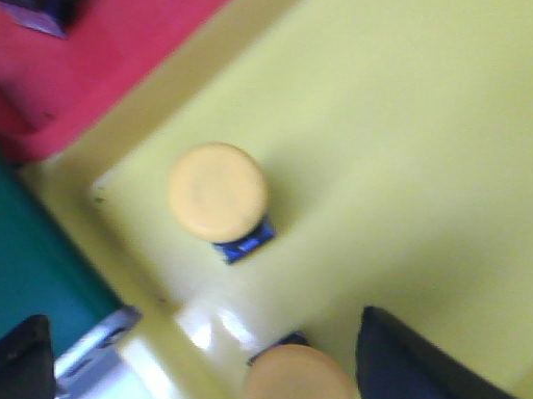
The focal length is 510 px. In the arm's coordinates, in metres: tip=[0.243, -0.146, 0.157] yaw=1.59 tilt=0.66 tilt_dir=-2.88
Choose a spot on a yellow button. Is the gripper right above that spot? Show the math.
Yellow button: pixel (219, 192)
Where the gripper would land: (251, 353)
Error right in the image ≈ -0.008 m
Error up in the image ≈ 0.058 m
Image right, in the arm's axes = (cos(yaw), sin(yaw)) = (cos(1.59), sin(1.59)) = (-0.019, 1.000)
Image up, in the arm's axes = (-sin(yaw), cos(yaw)) = (-1.000, -0.019)
Move = error right * image right + error up * image up = -0.008 * (-0.019, 1.000) + 0.058 * (-1.000, -0.019) = (-0.058, -0.009) m
Target = tip + move = (0.243, -0.146) + (-0.058, -0.009) = (0.185, -0.155) m
Distance to move = sqrt((-0.058)^2 + (-0.009)^2) = 0.059 m
Lined up (within 0.02 m)? 0.059 >= 0.02, so no
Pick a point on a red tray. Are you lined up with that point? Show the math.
Red tray: pixel (33, 87)
Where the gripper would land: (251, 353)
Error right in the image ≈ -0.125 m
Error up in the image ≈ 0.151 m
Image right, in the arm's axes = (cos(yaw), sin(yaw)) = (cos(1.59), sin(1.59)) = (-0.019, 1.000)
Image up, in the arm's axes = (-sin(yaw), cos(yaw)) = (-1.000, -0.019)
Move = error right * image right + error up * image up = -0.125 * (-0.019, 1.000) + 0.151 * (-1.000, -0.019) = (-0.149, -0.128) m
Target = tip + move = (0.243, -0.146) + (-0.149, -0.128) = (0.094, -0.274) m
Distance to move = sqrt((-0.149)^2 + (-0.128)^2) = 0.196 m
Lined up (within 0.02 m)? 0.196 >= 0.02, so no
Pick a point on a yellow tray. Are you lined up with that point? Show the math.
Yellow tray: pixel (380, 94)
Where the gripper would land: (251, 353)
Error right in the image ≈ 0.064 m
Error up in the image ≈ 0.128 m
Image right, in the arm's axes = (cos(yaw), sin(yaw)) = (cos(1.59), sin(1.59)) = (-0.019, 1.000)
Image up, in the arm's axes = (-sin(yaw), cos(yaw)) = (-1.000, -0.019)
Move = error right * image right + error up * image up = 0.064 * (-0.019, 1.000) + 0.128 * (-1.000, -0.019) = (-0.129, 0.062) m
Target = tip + move = (0.243, -0.146) + (-0.129, 0.062) = (0.114, -0.084) m
Distance to move = sqrt((-0.129)^2 + 0.062^2) = 0.143 m
Lined up (within 0.02 m)? 0.143 >= 0.02, so no
